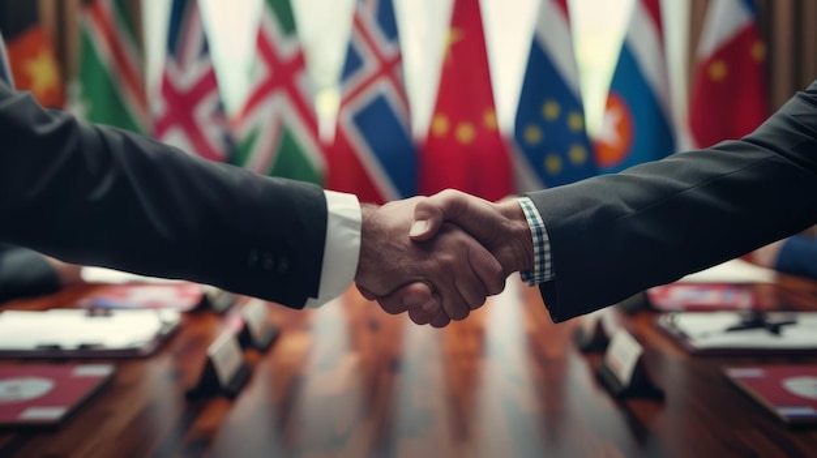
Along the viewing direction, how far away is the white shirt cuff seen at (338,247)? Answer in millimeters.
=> I'd estimate 1025 millimeters.
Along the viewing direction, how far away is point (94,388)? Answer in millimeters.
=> I'd estimate 964 millimeters.
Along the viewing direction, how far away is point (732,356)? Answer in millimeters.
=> I'd estimate 1061 millimeters.
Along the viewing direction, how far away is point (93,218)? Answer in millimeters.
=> I'd estimate 919 millimeters.
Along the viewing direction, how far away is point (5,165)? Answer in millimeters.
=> I'd estimate 890 millimeters.
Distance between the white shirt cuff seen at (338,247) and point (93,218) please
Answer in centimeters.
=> I get 21.2 centimeters.
